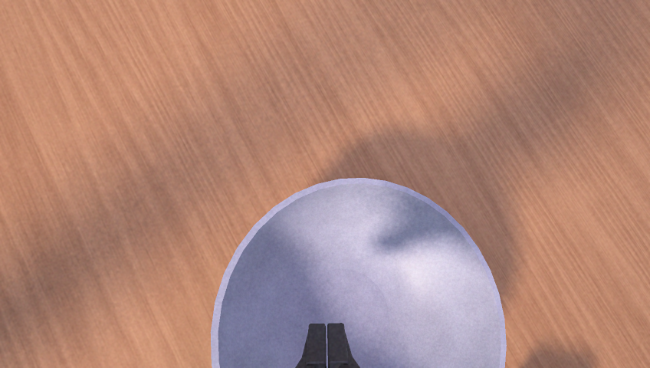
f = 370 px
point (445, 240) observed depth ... 20.7 centimetres
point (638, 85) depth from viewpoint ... 32.9 centimetres
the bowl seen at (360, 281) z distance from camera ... 22.4 centimetres
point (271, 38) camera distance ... 25.9 centimetres
